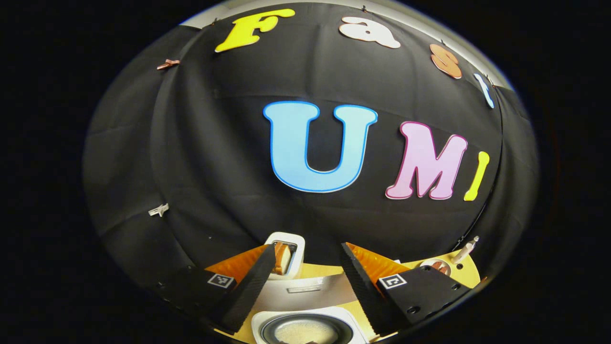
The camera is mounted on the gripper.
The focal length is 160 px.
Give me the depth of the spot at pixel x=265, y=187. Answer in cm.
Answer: ~49.5 centimetres
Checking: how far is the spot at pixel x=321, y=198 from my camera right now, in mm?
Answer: ~488 millimetres
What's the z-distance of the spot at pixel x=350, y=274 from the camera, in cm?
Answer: ~10.0 centimetres
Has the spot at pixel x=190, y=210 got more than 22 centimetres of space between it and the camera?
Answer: yep
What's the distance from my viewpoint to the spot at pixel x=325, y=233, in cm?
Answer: ~53.0 centimetres
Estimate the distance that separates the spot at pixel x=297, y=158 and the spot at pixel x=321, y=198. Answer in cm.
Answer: ~16.6 centimetres
